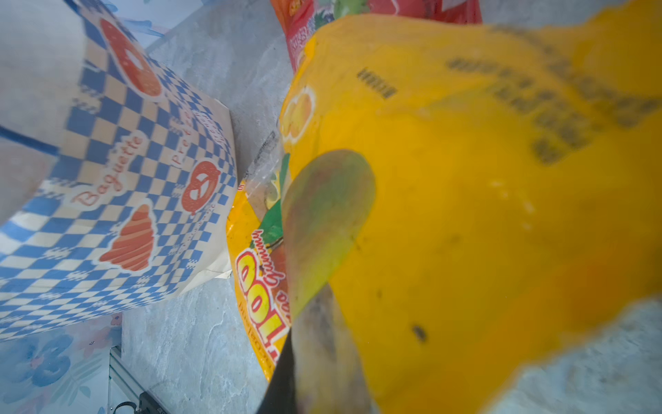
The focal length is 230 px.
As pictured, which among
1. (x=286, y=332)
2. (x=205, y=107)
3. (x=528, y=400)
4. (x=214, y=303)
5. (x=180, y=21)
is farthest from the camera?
(x=180, y=21)

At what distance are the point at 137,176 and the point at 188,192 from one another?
0.158 feet

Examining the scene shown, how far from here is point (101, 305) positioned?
0.701ft

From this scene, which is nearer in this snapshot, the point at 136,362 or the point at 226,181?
the point at 226,181

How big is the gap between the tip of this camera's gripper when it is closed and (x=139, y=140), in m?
0.17

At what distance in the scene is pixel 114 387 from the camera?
0.61 m

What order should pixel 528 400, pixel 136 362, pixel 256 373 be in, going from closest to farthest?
pixel 528 400, pixel 256 373, pixel 136 362

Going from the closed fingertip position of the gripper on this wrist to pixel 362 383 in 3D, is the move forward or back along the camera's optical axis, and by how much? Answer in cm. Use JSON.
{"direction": "back", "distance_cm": 4.5}

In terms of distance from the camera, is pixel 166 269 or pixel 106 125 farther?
pixel 166 269

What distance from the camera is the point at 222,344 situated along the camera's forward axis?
37.1 centimetres

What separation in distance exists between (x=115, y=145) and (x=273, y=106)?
0.657ft

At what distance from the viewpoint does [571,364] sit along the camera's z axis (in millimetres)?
162

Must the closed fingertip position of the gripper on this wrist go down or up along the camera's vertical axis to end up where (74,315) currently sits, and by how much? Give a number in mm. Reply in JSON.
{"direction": "down", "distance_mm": 37}

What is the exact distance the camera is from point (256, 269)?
122mm

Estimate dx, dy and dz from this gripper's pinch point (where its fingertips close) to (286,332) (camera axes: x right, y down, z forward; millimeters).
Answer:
(-14, 1, 7)

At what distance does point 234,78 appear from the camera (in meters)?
0.36

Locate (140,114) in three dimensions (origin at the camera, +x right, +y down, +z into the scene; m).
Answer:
(-0.126, -0.062, 0.165)

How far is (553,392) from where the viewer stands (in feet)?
0.55

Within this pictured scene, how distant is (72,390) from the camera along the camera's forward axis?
1.896 ft

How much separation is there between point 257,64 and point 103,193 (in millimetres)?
265

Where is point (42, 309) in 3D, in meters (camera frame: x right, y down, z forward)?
(-0.206, 0.072, 0.174)

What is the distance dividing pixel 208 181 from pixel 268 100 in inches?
5.86

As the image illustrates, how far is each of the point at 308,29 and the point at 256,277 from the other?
21.8 cm

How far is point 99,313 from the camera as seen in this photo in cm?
22.7

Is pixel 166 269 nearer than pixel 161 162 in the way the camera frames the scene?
No

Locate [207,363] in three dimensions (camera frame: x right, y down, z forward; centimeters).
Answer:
(-18.4, 24.6, 39.2)

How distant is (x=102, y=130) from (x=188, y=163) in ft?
0.22
